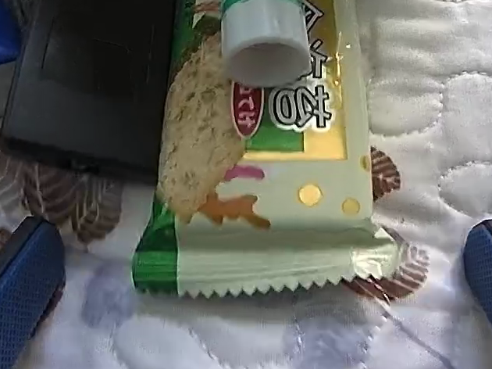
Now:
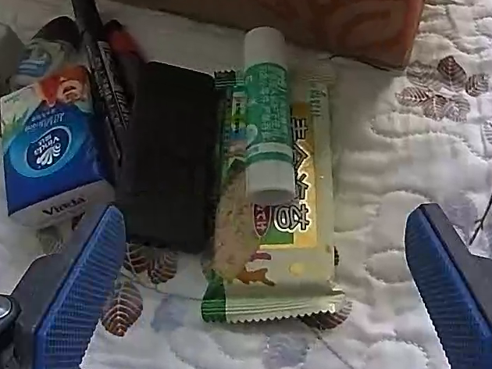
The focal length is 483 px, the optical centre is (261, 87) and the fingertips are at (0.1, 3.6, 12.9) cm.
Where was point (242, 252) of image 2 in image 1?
[211, 166]
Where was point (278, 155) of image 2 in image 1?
out of view
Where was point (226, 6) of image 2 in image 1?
out of view
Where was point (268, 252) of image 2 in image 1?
[258, 165]
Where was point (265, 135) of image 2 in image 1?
out of view
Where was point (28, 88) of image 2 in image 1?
out of view
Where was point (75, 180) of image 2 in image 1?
out of view
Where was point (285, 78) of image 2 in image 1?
out of view
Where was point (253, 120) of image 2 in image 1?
out of view
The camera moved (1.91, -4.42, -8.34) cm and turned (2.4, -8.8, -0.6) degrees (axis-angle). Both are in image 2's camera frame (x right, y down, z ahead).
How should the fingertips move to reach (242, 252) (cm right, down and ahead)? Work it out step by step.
Same point in image 1: (211, 166)
Lens distortion: small
Corrected for the turn = (211, 166) rotated by (-2.4, 8.8, 0.6) degrees = (284, 186)
Parallax in y = 186 − 252 = -66 px
Pixels from centre = 186 − 87 = 99 px
Depth = (focal length × move down − pixels from centre × move ahead) / parallax = (483 × (-4.42) − 99 × (-8.34)) / (-66) = (-2134.86 − (-825.66)) / (-66) = -1309.2 / (-66) = 19.8 cm
Right of the camera ≈ -0.8 cm
Down from the camera ≈ 7.0 cm
Offset = (right, down, depth) − fingertips = (-0.8, 7.0, 19.8) − (0.1, 3.6, 12.9) = (-0.9, 3.4, 6.9) cm
Between the fingers? no
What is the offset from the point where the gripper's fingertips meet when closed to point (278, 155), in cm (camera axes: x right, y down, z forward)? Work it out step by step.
Same point in image 1: out of view, so can't triangulate
Depth ≈ 19.2 cm
Right of the camera = (x − centre x) × depth / focal length = (278 − 261) × 19.2 / 483 = 0.7 cm
Down from the camera = (y − centre y) × depth / focal length = (155 − 87) × 19.2 / 483 = 2.7 cm
Offset = (right, down, depth) − fingertips = (0.7, 2.7, 19.2) − (0.1, 3.6, 12.9) = (0.6, -0.9, 6.3) cm
Between the fingers? no
